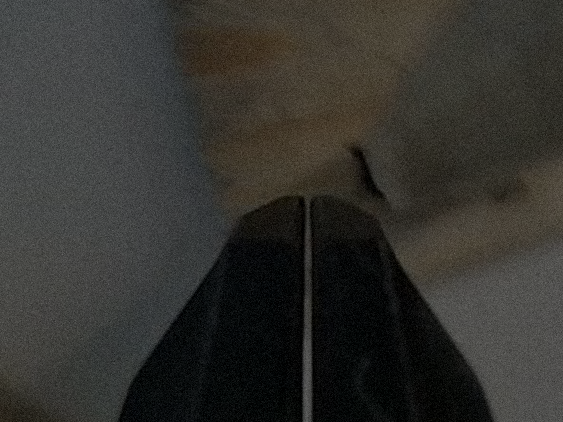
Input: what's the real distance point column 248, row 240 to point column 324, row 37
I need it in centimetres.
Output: Around 6.2 centimetres.
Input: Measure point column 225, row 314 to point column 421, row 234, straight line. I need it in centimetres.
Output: Around 6.5 centimetres.
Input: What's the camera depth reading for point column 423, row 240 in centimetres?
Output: Around 12.2 centimetres.
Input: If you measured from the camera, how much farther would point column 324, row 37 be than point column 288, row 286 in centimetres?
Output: Around 5.1 centimetres.
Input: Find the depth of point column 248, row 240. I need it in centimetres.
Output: Around 7.7 centimetres.
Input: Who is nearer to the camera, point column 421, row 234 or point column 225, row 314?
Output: Point column 225, row 314.
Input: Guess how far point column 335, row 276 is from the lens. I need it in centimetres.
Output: Around 7.1 centimetres.
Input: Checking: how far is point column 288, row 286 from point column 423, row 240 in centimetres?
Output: Around 6.0 centimetres.
